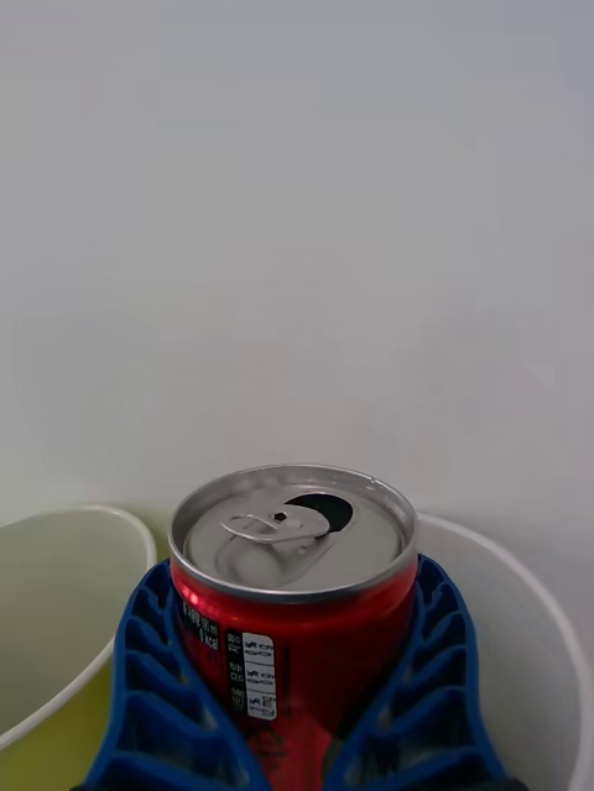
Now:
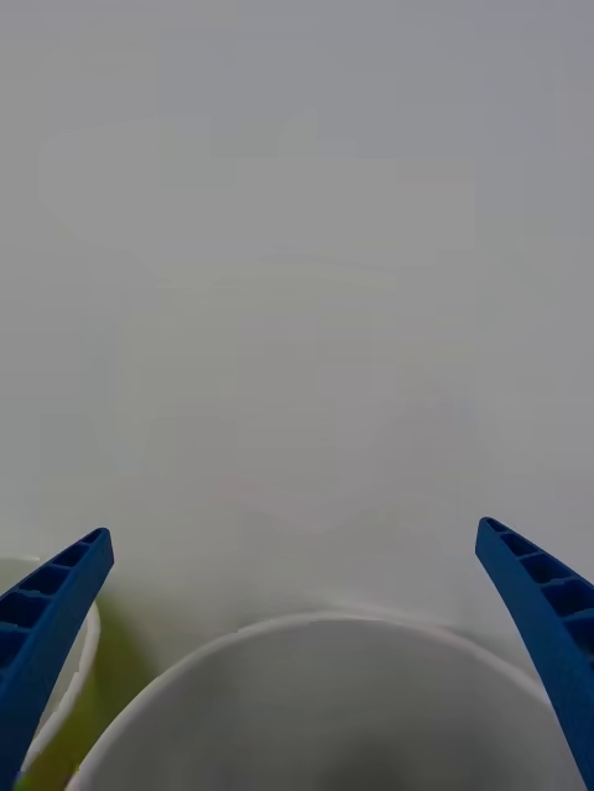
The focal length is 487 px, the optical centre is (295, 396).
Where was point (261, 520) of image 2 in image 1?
[267, 452]
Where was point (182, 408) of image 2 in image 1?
[190, 374]
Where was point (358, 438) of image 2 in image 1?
[330, 377]
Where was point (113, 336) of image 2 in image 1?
[126, 325]
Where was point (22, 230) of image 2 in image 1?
[37, 250]
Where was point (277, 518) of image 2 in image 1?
[279, 449]
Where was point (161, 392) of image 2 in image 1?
[171, 364]
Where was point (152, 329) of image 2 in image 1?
[156, 315]
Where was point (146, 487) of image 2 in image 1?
[173, 440]
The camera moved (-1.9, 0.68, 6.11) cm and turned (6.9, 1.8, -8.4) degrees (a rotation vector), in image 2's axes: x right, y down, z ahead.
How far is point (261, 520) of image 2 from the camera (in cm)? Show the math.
Match in image 1: (267, 452)
Lens distortion: small
Corrected for the turn = (267, 452) rotated by (-6.9, -1.8, 8.4) degrees = (238, 507)
Shift in x = 238 - 261 = -23 px
Pixels from centre = 238 - 295 = -57 px
Depth = (focal length * move right - pixels from centre * move ahead) / shift = (487 * (-1.9) - (-57) * 6.11) / (-23) = (-925.3 - (-348.27)) / (-23) = -577.03 / (-23) = 25.1 cm
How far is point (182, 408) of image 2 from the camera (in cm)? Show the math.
Match in image 1: (190, 374)
Lens distortion: small
Corrected for the turn = (190, 374) rotated by (-6.9, -1.8, 8.4) degrees = (174, 416)
Shift in x = 174 - 182 = -8 px, too small to triangulate
Depth ≈ 24.7 cm
